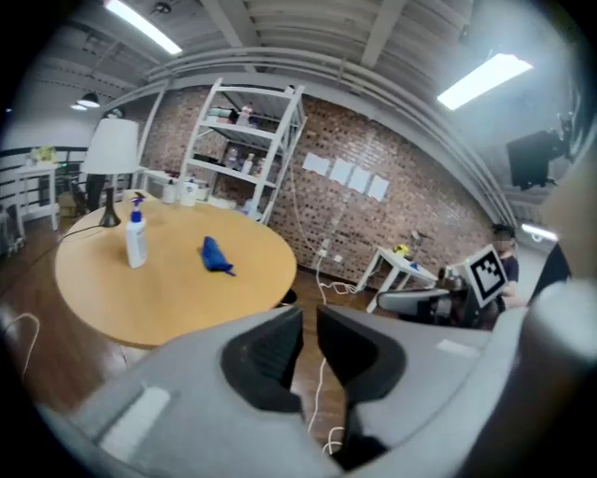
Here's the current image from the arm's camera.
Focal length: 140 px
- Judging from the image, how far is the spot at (376,122) from the spot at (202,176) in feet? No need to be exact. Number only.
= 8
- How far is the spot at (202,176) from where the picture was taken in feet? No need to be exact. Number only.
= 6
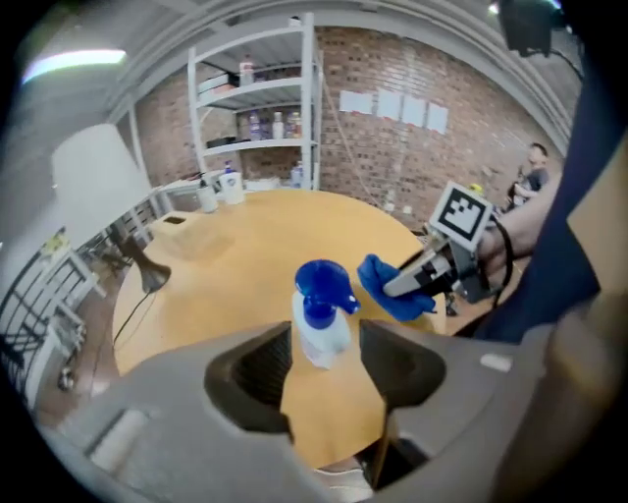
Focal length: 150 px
- Judging from the image, how far is the spot at (207,213) from the spot at (294,291) in feet? No need to be exact. Number only.
= 2
- How far is the spot at (294,291) from where the picture was taken in feet? No need to be exact. Number only.
= 1
